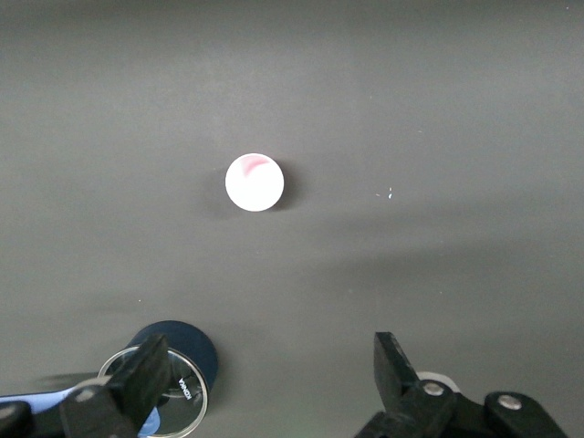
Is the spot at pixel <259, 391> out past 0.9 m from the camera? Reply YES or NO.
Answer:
NO
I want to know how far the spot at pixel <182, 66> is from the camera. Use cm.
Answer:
50.6 cm
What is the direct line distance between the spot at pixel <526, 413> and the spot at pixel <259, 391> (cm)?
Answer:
60.1 cm
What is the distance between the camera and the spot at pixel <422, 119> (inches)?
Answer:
20.2 in
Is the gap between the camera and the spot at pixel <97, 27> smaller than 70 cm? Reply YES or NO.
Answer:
YES
